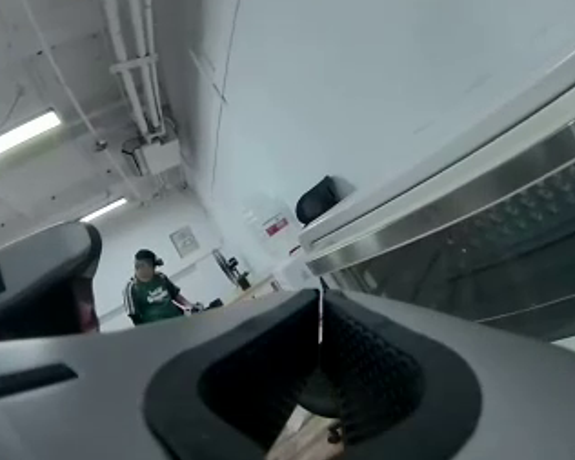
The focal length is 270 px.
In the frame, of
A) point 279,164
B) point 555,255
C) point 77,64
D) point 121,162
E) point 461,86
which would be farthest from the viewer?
point 121,162

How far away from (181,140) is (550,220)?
4.690 meters

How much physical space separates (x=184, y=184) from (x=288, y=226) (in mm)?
4307

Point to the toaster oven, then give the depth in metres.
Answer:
(544, 213), 0.302 metres

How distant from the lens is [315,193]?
52.03 inches

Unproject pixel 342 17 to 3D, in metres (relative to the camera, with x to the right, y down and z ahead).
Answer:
(0.165, -0.674, 0.690)

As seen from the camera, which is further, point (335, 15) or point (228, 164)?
point (228, 164)

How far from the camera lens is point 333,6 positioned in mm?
688

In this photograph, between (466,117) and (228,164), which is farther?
(228,164)

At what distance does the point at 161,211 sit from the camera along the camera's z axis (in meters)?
5.420

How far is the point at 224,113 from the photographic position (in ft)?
6.705

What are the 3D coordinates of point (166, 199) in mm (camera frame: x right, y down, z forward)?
(-2482, -562, 5467)

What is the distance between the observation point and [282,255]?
1945mm

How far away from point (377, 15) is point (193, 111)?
8.873ft

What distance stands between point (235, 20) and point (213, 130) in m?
1.362

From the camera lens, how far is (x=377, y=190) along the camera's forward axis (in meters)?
0.244

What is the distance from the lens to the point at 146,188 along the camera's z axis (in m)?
5.008

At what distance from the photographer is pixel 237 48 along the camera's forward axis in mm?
1347
